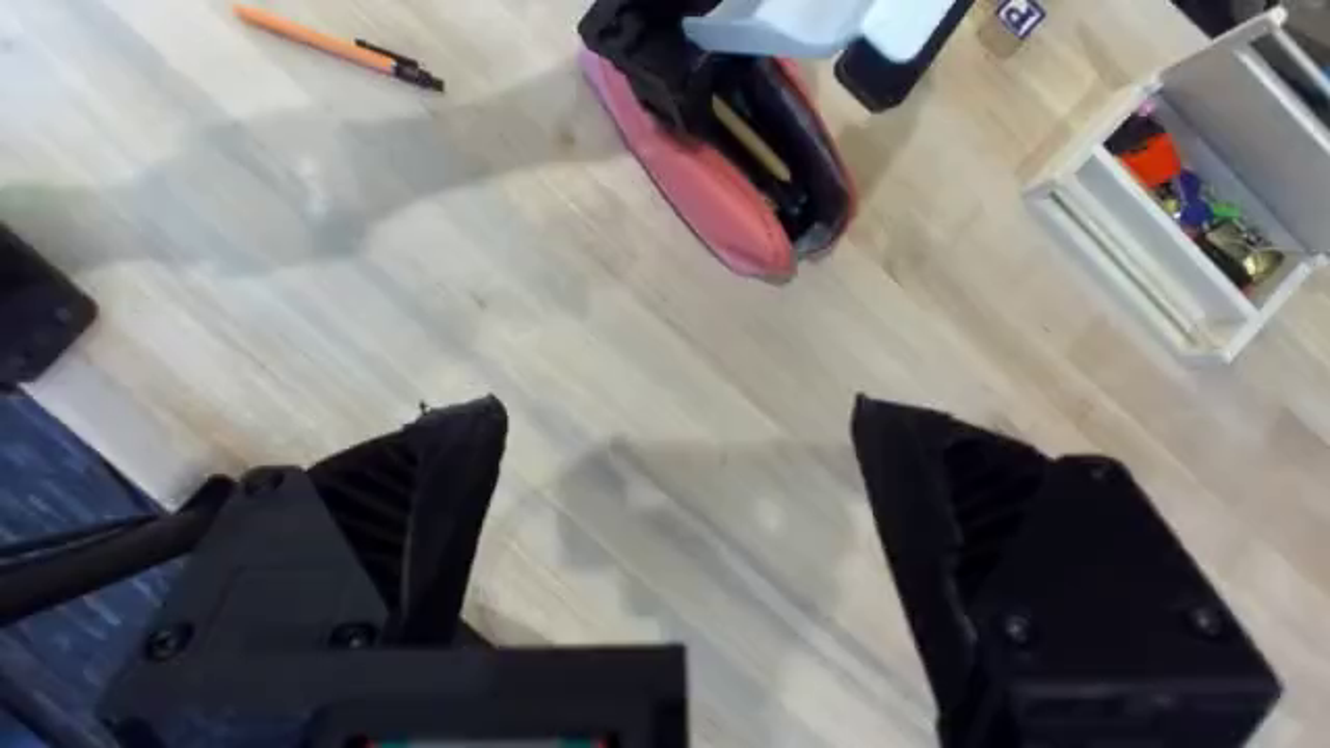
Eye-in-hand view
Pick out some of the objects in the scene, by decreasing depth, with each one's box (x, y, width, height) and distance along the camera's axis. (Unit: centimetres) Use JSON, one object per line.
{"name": "gold metallic object", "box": [1241, 249, 43, 36], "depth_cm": 56.3}
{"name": "orange object", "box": [1118, 133, 64, 56], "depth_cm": 53.3}
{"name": "orange pen", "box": [235, 4, 208, 87], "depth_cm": 51.8}
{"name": "white drawer box", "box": [1027, 8, 303, 356], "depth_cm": 50.6}
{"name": "pink pencil case", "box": [580, 50, 274, 230], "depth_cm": 47.1}

